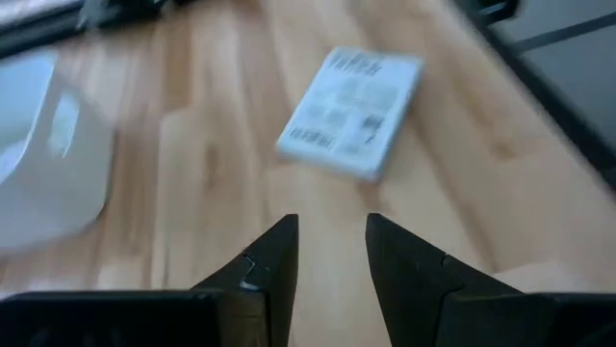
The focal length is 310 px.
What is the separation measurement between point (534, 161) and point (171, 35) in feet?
1.365

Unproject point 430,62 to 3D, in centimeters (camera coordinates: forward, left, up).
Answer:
(29.0, -11.2, 10.6)

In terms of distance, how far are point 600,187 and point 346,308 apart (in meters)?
0.184

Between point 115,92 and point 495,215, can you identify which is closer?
point 495,215

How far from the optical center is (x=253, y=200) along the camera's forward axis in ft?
0.808

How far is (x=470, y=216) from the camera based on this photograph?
208mm

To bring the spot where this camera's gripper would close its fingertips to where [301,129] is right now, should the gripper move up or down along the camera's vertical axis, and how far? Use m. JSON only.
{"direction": "up", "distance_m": 0.057}

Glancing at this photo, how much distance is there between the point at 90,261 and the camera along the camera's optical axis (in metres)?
0.244

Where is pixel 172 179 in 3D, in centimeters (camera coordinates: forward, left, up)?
(27.2, 12.0, -0.3)

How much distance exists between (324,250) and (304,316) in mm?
44

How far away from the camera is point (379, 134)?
239 mm

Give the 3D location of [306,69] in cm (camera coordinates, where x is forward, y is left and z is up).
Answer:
(31.4, 0.4, 10.7)

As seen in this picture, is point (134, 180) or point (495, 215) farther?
point (134, 180)

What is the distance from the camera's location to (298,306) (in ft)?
0.653

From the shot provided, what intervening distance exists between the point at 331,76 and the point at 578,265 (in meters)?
0.222

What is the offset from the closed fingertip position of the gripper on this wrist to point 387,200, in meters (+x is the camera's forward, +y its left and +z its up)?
(0.116, -0.046, 0.002)

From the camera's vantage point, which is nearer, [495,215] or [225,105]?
[495,215]

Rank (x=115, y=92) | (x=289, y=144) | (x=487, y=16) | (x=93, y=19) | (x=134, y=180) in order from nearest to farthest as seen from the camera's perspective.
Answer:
(x=289, y=144) < (x=134, y=180) < (x=487, y=16) < (x=115, y=92) < (x=93, y=19)

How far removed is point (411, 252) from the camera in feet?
0.250

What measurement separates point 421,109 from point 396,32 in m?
0.109

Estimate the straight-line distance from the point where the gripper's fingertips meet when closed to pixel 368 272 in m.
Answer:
0.106

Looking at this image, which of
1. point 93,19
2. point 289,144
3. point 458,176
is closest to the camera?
point 458,176

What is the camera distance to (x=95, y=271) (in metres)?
0.239

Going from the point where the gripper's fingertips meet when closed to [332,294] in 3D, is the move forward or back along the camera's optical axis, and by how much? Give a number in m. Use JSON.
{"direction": "forward", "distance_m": 0.090}

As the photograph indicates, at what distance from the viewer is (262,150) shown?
27.0 centimetres

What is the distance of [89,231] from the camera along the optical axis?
259 millimetres

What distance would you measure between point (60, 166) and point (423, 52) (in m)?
0.322
